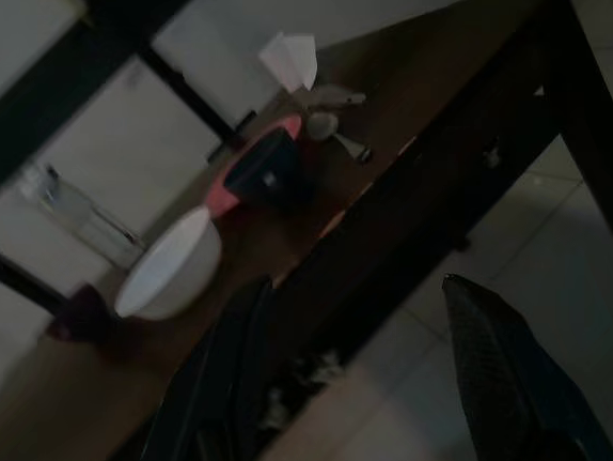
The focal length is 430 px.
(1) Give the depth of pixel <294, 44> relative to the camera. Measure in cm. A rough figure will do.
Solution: 77 cm
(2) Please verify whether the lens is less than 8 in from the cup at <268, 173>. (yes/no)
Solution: no
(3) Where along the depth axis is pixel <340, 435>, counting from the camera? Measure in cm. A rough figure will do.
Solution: 98 cm
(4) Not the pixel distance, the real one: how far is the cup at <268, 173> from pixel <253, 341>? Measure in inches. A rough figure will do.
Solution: 13 in
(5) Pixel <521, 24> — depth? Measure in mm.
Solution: 340 mm
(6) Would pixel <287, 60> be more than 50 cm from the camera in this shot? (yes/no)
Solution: yes
